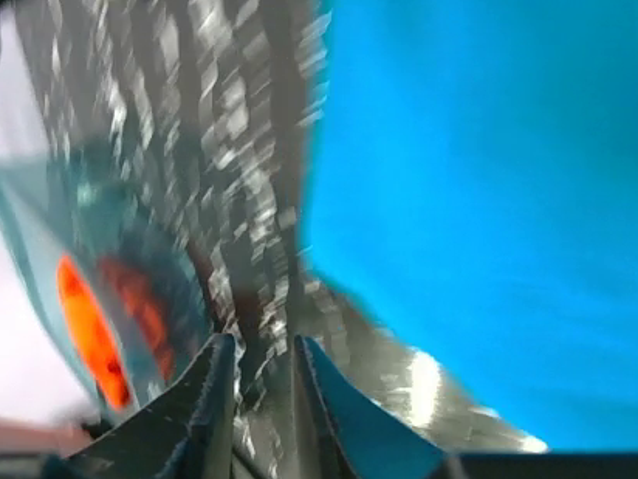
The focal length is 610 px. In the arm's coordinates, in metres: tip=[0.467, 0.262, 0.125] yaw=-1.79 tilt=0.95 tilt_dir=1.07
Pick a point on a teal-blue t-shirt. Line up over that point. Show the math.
Teal-blue t-shirt: at (533, 192)
Where the gripper would land: (492, 219)
Error right in the picture: about 0.011 m
Error up in the picture: about 0.016 m
Picture right, in the arm's axes = (cos(yaw), sin(yaw)) = (cos(-1.79), sin(-1.79)) = (-0.217, -0.976)
Picture up, in the arm's axes = (-sin(yaw), cos(yaw)) = (0.976, -0.217)
Move = error right * picture right + error up * picture up = 0.011 * (-0.217, -0.976) + 0.016 * (0.976, -0.217) = (0.013, -0.014) m
New position = tip + move = (0.467, 0.262) + (0.013, -0.014) = (0.480, 0.248) m
Distance to move = sqrt(0.013^2 + (-0.014)^2) = 0.019 m
Already lined up (within 0.02 m)? 0.019 < 0.02, so yes
